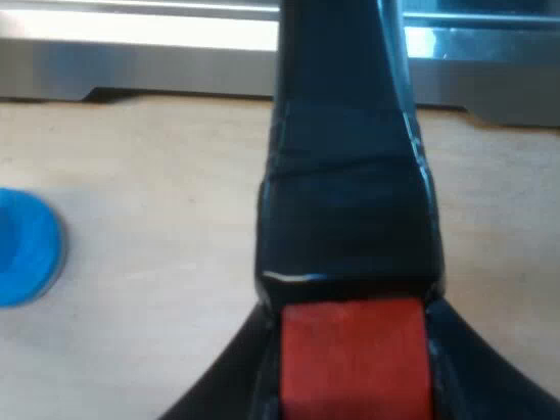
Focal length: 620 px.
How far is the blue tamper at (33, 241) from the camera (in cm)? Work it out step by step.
True size ≈ 4.3 cm
Edges: (33, 194), (33, 299)
Apparent size = 299 - 194 = 105 px
Distance from the camera = focal length × true size / apparent size = 620 × 4.3 / 105 = 25.4 cm
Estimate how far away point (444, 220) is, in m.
0.27
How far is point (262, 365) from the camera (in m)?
0.08
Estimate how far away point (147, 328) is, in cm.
25.6
